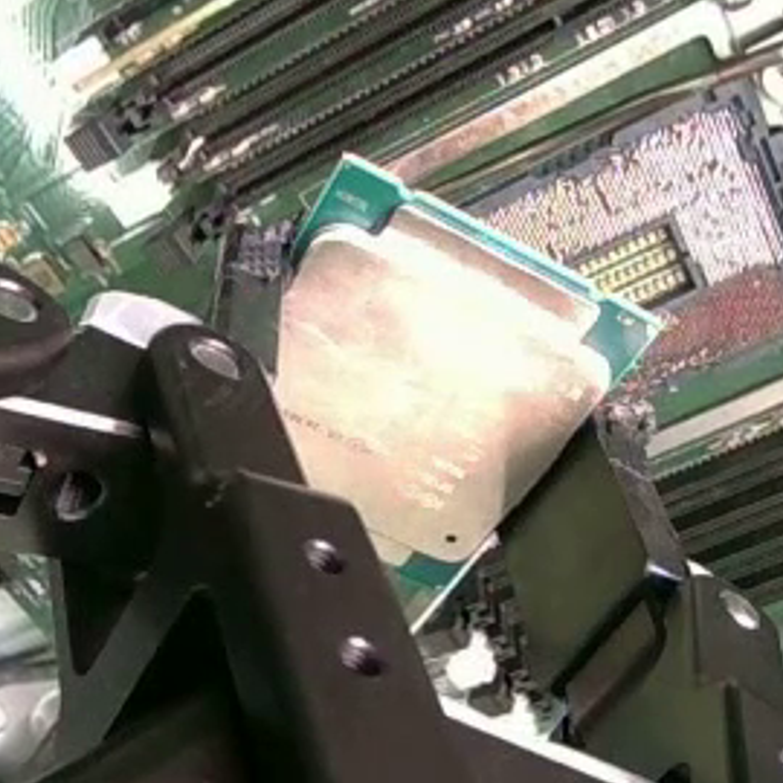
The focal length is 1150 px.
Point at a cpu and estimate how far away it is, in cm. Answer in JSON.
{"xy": [430, 395], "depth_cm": 14.6}
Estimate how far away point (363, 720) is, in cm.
7.6
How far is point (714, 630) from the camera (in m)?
0.118
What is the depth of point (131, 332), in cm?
12.6
